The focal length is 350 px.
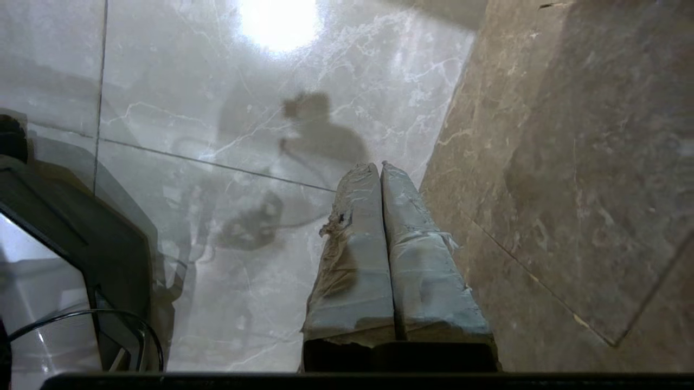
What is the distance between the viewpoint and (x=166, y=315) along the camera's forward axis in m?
0.724

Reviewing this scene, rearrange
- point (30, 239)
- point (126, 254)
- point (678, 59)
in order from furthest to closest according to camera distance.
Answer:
point (126, 254) > point (30, 239) > point (678, 59)

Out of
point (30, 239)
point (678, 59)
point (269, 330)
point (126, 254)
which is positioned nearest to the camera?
point (678, 59)

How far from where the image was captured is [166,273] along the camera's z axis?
2.257 feet

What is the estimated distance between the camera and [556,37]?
423 mm

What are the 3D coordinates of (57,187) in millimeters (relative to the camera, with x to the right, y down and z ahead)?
(-386, -9, 456)

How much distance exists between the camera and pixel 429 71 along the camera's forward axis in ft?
2.032

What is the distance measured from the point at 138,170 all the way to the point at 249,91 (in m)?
0.240

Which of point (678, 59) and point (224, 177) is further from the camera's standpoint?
point (224, 177)

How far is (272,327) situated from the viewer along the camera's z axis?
0.780m

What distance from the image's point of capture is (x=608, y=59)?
343 millimetres

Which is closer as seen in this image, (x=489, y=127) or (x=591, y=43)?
(x=591, y=43)

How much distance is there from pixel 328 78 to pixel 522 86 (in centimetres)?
30.7

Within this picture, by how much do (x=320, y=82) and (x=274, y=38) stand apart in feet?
0.331

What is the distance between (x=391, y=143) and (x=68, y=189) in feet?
1.673

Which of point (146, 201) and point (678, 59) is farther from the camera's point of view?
point (146, 201)

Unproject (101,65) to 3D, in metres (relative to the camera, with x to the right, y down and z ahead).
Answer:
(-0.389, -0.202, 0.543)

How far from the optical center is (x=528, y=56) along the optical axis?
46.7 centimetres

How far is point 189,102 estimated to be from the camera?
23.02 inches

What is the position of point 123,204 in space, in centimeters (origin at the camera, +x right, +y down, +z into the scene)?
(-40.7, 1.8, 62.6)

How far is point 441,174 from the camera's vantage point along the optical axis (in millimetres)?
615

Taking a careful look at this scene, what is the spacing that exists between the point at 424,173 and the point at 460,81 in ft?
0.584

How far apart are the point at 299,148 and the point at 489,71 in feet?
1.124
